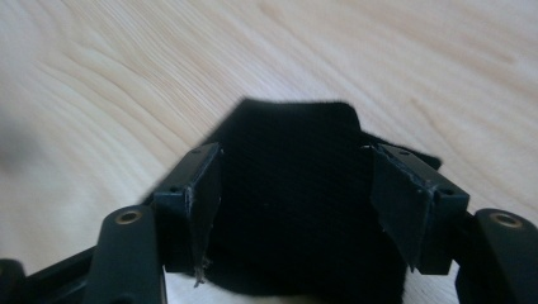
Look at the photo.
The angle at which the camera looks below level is 65°.
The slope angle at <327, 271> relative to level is 1°.
